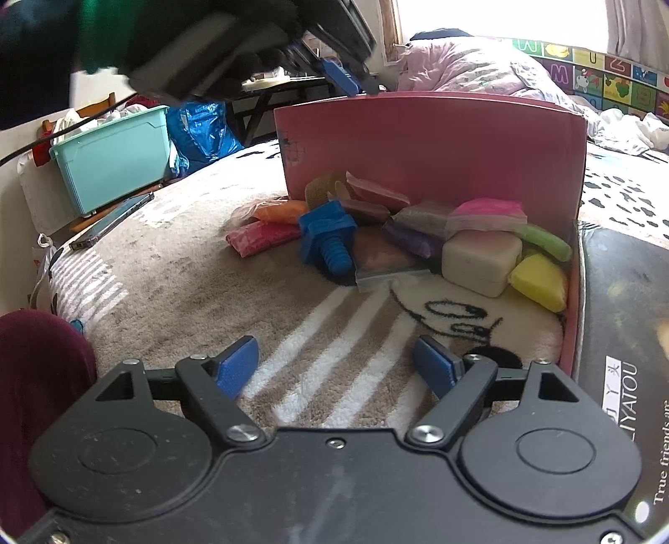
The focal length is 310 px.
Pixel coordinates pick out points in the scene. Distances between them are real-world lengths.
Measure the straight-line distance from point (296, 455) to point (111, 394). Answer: 5.3 centimeters.
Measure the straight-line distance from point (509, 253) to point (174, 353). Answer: 21.5 centimeters.
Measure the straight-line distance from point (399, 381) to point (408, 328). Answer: 3.5 centimeters.
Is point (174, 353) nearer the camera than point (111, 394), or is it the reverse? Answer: Point (111, 394).
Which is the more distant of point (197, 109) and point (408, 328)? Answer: Point (197, 109).
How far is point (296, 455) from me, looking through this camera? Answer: 5.2 centimeters.
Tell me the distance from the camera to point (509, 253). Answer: 16.9 centimeters.
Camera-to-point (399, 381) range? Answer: 13.8 centimeters.
